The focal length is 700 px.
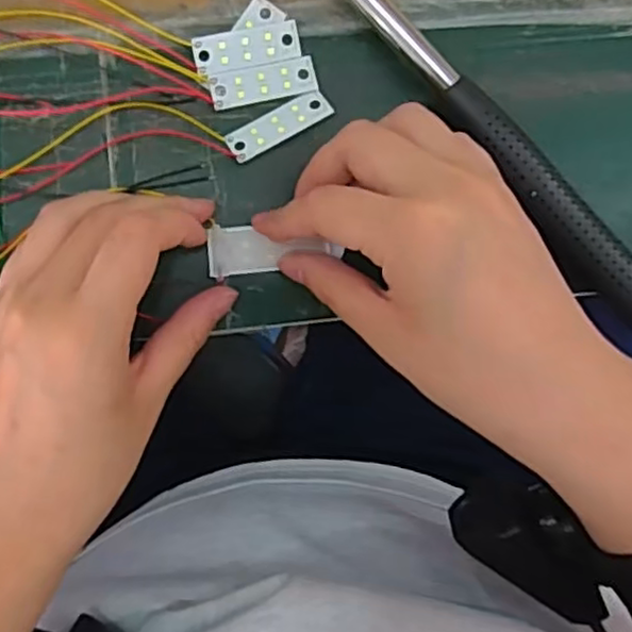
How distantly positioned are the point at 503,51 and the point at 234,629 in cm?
25.9

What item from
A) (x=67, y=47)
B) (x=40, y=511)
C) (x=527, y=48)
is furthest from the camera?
(x=527, y=48)

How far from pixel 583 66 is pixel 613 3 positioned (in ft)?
0.101

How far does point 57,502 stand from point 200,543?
4.47 inches

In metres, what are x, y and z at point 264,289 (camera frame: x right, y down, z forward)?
(-0.024, -0.012, 0.300)

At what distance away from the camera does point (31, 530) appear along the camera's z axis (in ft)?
0.784

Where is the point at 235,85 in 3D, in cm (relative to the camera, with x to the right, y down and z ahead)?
(-3.6, -10.0, 29.1)

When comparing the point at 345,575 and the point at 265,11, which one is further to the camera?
the point at 345,575

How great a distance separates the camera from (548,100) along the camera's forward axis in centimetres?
31.9

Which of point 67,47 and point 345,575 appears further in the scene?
point 345,575

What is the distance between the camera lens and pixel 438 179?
0.796 feet

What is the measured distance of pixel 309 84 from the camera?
29.8 centimetres

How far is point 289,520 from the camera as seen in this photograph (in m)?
0.349

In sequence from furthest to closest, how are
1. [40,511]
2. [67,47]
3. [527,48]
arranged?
[527,48]
[67,47]
[40,511]

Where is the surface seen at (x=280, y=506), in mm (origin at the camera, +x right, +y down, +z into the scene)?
(-20, 92, 354)

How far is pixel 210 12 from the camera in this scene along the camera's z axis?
0.956 feet

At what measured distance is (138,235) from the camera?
232 millimetres

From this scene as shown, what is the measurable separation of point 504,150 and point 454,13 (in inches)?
2.69

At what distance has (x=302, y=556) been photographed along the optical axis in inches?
13.29

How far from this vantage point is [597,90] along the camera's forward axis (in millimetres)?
323

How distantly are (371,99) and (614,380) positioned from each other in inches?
5.77
